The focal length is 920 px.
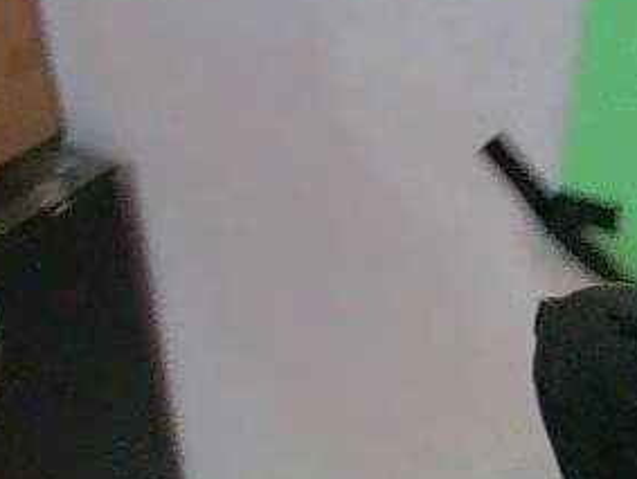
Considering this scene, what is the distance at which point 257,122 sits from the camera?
1.847 ft

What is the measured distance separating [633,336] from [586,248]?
0.386 metres

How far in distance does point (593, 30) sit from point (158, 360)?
46.6cm

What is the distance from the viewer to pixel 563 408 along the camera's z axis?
98 millimetres

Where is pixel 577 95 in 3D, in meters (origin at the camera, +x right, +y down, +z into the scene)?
(0.116, -0.065, 0.435)

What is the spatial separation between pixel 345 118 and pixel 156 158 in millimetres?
176

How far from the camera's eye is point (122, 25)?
1.935 ft

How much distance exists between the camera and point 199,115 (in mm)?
592

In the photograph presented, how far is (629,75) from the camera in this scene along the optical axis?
16.39 inches

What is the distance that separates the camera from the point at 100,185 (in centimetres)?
63.4

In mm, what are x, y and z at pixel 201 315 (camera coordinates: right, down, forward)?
(-93, 61, 704)

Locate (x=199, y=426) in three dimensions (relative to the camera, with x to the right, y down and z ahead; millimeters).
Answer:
(-106, 165, 787)

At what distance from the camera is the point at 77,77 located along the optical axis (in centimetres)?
64.3

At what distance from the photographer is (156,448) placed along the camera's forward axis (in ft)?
2.584

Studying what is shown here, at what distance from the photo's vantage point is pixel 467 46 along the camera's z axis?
45.6 centimetres

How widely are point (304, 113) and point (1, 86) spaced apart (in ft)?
0.762
